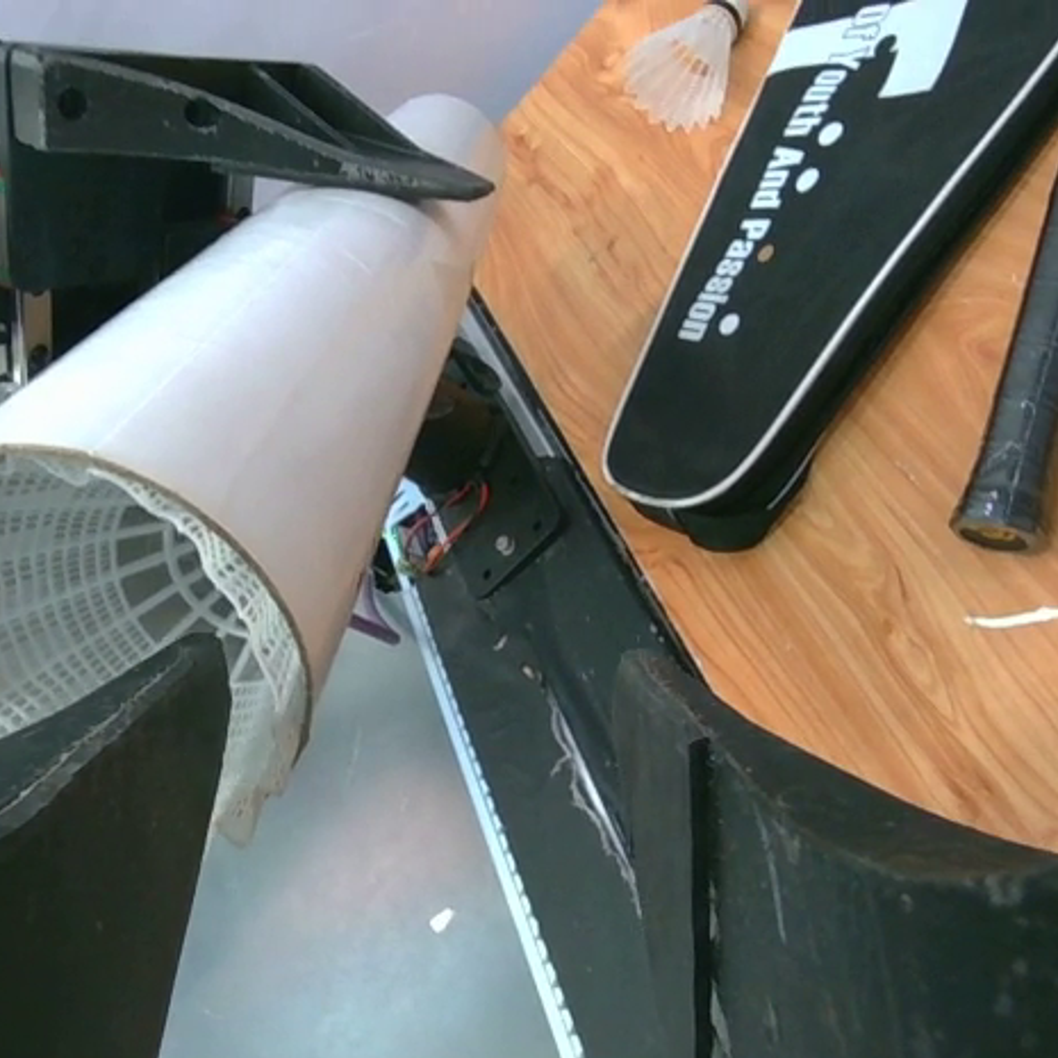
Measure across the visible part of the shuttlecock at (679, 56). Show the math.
Real size ≈ 5.6 cm
Endpoints: (635, 45), (727, 69)
Size in the image = sqrt((727 - 635)^2 + (69 - 45)^2) = 95 px
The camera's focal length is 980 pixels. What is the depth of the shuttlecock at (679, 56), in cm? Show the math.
Distance from the camera = focal length * real size / size in the image = 980 * 5.6 / 95 = 57.8 cm
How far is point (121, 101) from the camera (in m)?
0.240
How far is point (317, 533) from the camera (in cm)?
15.9
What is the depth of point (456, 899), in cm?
47.4
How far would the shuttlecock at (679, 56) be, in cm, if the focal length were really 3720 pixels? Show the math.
Distance from the camera = focal length * real size / size in the image = 3720 * 5.6 / 95 = 219.3 cm
